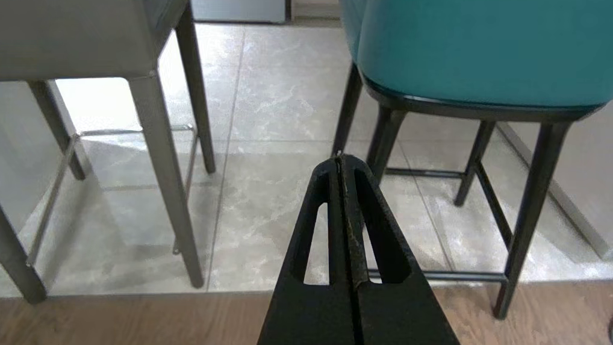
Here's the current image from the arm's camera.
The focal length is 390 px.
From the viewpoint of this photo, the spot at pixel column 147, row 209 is 109.2 centimeters away.
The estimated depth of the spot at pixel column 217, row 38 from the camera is 205.0 centimeters.
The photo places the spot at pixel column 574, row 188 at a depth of 104.1 centimeters.
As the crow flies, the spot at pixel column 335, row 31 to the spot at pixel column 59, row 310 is 186.6 centimeters.
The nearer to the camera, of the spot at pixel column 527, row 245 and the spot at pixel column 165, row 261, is the spot at pixel column 527, row 245.
